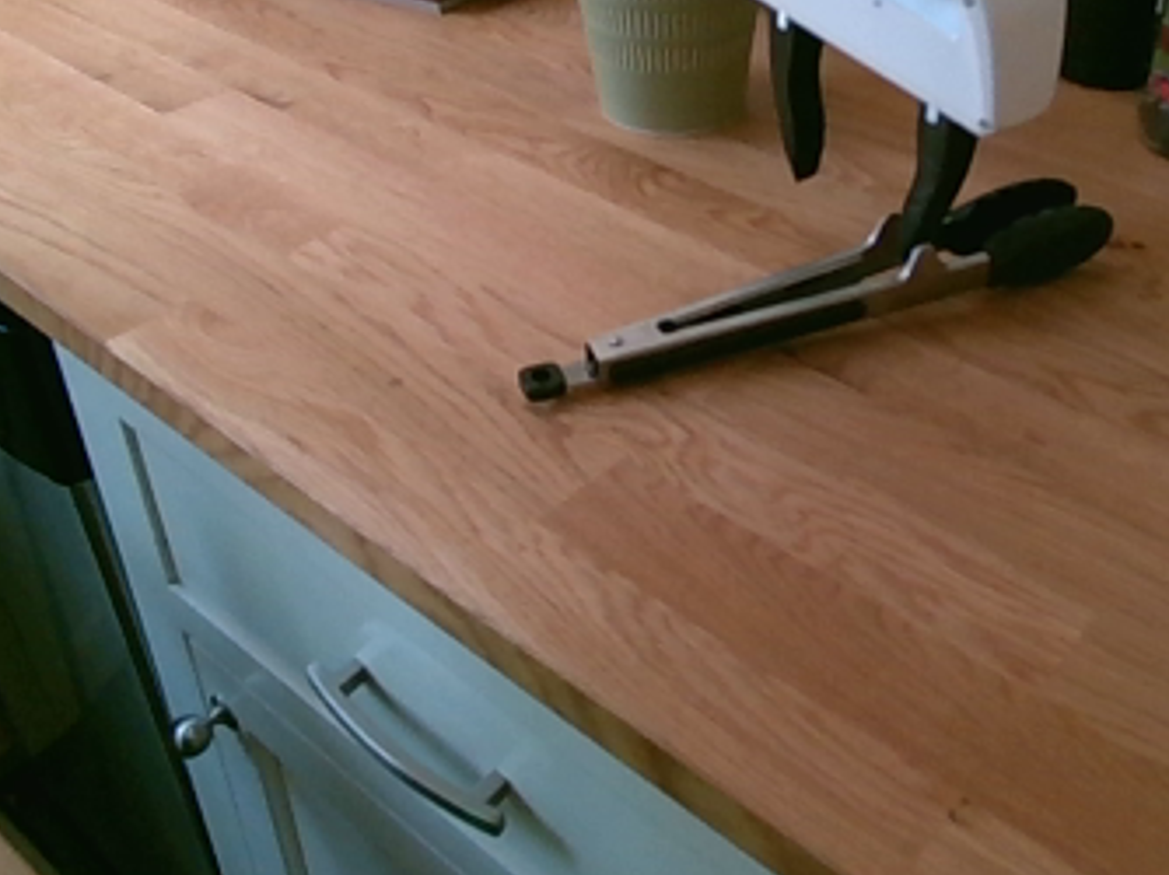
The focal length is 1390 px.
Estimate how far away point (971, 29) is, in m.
0.568
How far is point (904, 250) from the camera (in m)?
0.671
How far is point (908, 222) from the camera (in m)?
0.661
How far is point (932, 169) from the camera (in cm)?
63.2
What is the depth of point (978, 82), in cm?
57.6
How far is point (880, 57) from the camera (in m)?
0.624
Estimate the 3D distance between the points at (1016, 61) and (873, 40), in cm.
8.2
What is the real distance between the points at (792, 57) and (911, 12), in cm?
10.8
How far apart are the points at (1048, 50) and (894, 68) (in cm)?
7.5
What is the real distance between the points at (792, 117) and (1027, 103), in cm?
16.3
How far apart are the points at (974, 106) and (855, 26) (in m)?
0.078
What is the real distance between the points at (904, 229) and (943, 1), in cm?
12.7
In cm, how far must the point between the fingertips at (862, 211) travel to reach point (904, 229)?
4.7
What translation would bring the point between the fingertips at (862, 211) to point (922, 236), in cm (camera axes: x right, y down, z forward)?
2.5, 1.2, -4.5
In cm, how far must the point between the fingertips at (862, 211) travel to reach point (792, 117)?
6.0
